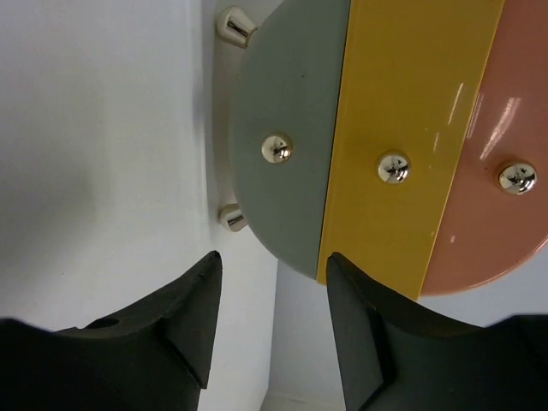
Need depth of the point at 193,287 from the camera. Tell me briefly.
About 0.101 meters.
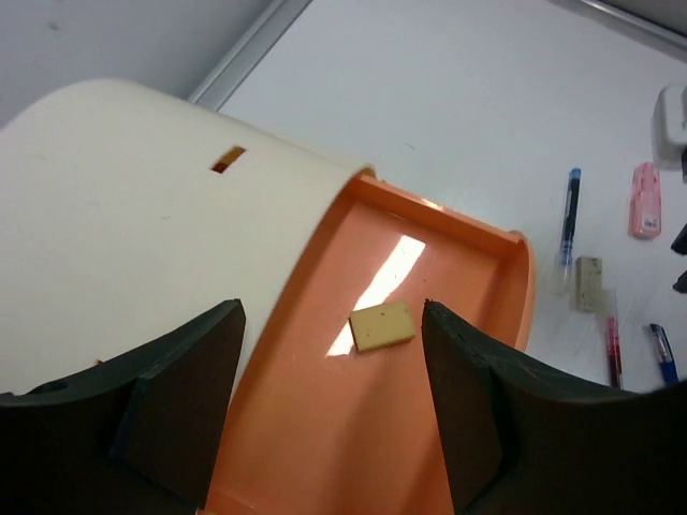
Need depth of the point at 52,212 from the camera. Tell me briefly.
About 0.182 meters.
